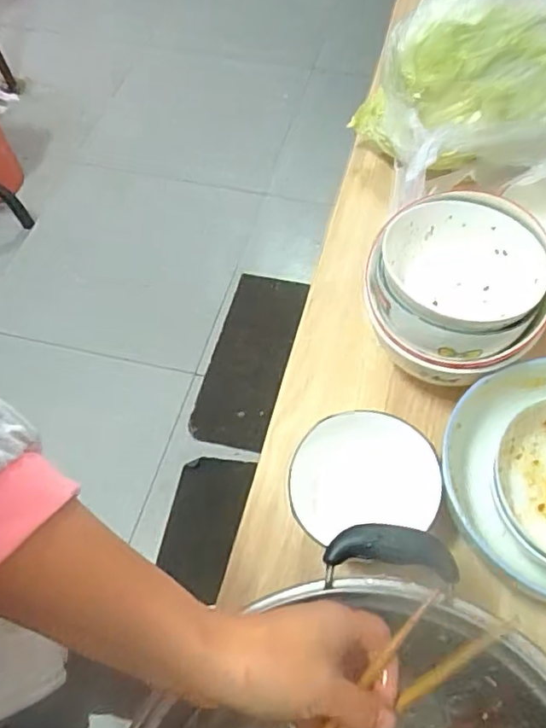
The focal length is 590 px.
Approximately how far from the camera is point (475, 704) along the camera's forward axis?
13.67 inches

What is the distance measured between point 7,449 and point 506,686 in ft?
1.004

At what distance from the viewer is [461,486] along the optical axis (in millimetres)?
454

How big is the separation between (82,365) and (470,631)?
120.5cm

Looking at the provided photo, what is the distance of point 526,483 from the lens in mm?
443

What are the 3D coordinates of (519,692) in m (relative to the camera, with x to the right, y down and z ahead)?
(0.145, 0.192, 0.344)

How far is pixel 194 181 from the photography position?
5.639 ft

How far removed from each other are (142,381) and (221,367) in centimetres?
18.4

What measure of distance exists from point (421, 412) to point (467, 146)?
0.267 m

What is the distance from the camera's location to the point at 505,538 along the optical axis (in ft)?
1.446

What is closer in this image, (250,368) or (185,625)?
(185,625)

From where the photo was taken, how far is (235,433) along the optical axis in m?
1.307

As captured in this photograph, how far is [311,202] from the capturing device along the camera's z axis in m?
1.642

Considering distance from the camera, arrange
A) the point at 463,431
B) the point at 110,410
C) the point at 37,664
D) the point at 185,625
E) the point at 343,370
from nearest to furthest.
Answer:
the point at 185,625 < the point at 37,664 < the point at 463,431 < the point at 343,370 < the point at 110,410

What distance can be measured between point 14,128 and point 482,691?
182.4 cm

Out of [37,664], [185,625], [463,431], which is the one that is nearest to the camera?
[185,625]

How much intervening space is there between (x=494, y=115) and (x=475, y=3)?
10.5cm

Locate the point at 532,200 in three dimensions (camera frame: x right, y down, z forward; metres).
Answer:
(0.262, -0.165, 0.573)

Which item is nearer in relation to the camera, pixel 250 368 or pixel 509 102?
pixel 509 102

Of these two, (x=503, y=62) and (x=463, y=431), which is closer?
(x=463, y=431)

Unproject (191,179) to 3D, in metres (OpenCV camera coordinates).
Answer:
(-0.233, -0.535, 1.719)

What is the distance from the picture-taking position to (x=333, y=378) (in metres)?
0.541

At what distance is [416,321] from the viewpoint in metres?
0.439
